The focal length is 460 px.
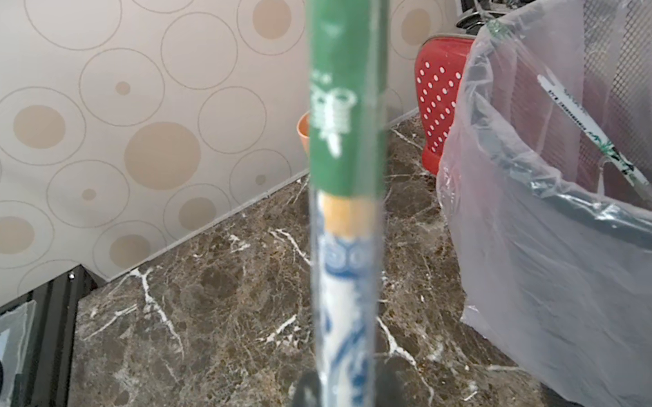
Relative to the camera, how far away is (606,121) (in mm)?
334

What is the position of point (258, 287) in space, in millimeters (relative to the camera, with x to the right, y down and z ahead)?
(-80, 90, 586)

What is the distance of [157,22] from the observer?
59.8cm

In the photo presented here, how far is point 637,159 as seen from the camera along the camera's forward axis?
0.351m

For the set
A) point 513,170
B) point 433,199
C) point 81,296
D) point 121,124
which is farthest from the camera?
point 81,296

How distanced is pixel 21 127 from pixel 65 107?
5.7 centimetres

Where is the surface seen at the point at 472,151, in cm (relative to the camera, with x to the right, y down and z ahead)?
(7.2, -2.5, 22.3)

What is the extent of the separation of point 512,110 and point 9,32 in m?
0.581

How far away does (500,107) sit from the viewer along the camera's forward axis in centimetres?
25.6

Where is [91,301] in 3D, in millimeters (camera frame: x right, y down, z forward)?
(-317, 118, 670)

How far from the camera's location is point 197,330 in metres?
0.569

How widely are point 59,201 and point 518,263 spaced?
0.649 m

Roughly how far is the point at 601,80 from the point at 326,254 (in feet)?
1.120

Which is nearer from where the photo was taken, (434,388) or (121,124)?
(434,388)

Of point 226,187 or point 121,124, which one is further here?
point 226,187

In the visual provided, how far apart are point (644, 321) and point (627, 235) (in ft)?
0.133

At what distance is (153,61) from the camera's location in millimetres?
623

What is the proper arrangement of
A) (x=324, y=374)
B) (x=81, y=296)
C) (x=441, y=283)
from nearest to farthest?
(x=324, y=374) < (x=441, y=283) < (x=81, y=296)

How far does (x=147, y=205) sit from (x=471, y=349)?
0.509m

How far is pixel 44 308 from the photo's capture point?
0.688m

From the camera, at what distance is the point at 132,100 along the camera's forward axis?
2.096 ft

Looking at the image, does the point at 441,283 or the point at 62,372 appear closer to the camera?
the point at 441,283

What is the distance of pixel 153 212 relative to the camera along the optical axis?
735 mm
